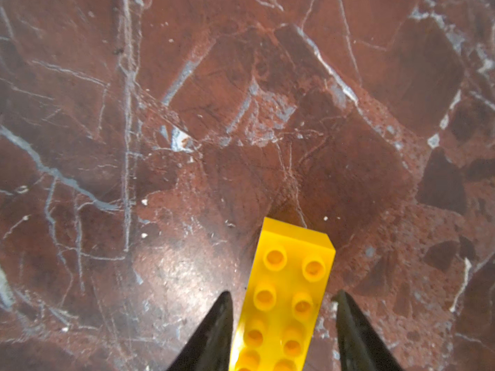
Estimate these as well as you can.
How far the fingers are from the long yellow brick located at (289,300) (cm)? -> Looks like 0.3 cm.
